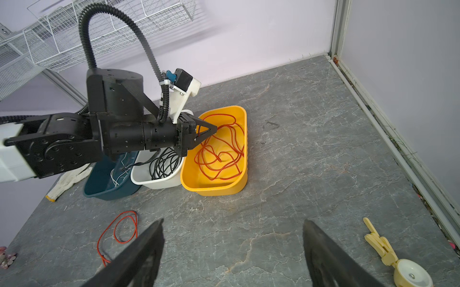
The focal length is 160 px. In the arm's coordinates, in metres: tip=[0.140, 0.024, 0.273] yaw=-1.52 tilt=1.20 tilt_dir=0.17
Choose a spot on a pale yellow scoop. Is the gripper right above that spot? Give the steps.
Pale yellow scoop: at (383, 248)
Going straight down, the gripper lands at: (275, 267)
Gap right in the image ≈ 0.169 m
Gap up in the image ≈ 0.016 m
Image right, in the arm's axes = (cos(yaw), sin(yaw)) = (cos(-1.52), sin(-1.52)) = (0.051, -0.999)
Image up, in the arm's axes = (-sin(yaw), cos(yaw)) = (0.999, 0.051)
Move = gap right × image right + gap up × image up = 0.169 × (0.051, -0.999) + 0.016 × (0.999, 0.051) = (0.025, -0.168) m
New position = tip + move = (0.140, 0.024) + (0.025, -0.168) = (0.165, -0.144) m
Length of the move = √(0.025² + (-0.168)²) = 0.170 m
Lined up (within 0.02 m)? 0.170 ≥ 0.02, so no
